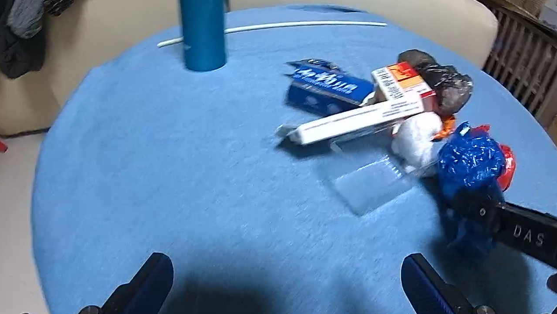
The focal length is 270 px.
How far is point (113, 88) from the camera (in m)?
0.301
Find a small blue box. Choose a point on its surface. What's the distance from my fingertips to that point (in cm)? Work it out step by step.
Where the fingertips would meet: pixel (284, 248), depth ~ 13.1 cm
Small blue box: pixel (323, 91), depth ~ 25.3 cm
Ahead = object depth - fingertip depth = 25.3 - 13.1 = 12.2 cm
Right of the fingertips ~ 3.8 cm
Down from the fingertips ~ -11.9 cm
Straight-line distance = sqrt(ahead**2 + right**2 + down**2) = sqrt(12.2**2 + 3.8**2 + (-11.9)**2) = 17.5 cm
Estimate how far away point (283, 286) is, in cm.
16.2
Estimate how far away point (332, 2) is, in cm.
61.4
